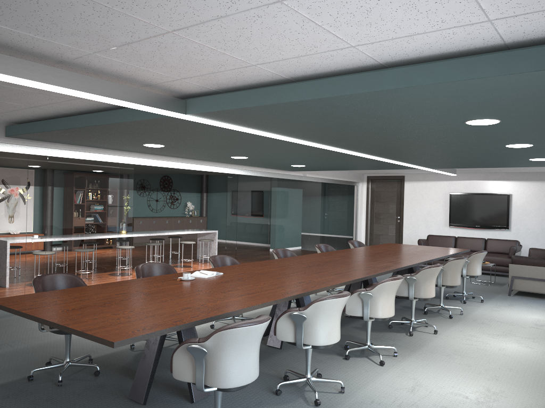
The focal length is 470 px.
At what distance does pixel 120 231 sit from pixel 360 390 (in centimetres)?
430

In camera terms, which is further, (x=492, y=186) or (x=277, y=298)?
(x=492, y=186)

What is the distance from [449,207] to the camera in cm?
1124

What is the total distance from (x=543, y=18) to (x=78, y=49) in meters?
2.24

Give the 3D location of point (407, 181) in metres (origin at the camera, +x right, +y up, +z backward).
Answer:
(3.42, 0.56, -11.98)

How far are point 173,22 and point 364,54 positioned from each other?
3.31 ft

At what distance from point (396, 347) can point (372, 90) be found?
292 cm

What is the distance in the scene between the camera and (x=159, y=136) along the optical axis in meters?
4.86

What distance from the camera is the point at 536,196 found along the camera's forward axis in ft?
33.7

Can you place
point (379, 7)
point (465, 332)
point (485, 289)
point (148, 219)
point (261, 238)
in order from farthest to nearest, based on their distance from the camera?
point (148, 219)
point (261, 238)
point (485, 289)
point (465, 332)
point (379, 7)

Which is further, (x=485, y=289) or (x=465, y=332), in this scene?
(x=485, y=289)

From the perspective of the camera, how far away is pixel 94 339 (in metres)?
2.35

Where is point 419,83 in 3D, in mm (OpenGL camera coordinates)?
(775, 640, -2493)

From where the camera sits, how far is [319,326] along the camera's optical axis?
10.8ft

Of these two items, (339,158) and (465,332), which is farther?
(339,158)

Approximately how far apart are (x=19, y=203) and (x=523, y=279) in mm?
7255

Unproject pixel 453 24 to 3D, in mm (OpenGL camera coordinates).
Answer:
(786, 781, -2047)

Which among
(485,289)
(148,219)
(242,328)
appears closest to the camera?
(242,328)

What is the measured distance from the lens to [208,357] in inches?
99.2

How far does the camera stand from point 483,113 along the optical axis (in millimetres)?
3175

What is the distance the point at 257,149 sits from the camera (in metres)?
5.81

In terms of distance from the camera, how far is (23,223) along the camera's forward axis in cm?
554

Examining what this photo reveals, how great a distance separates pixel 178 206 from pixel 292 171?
21.4ft
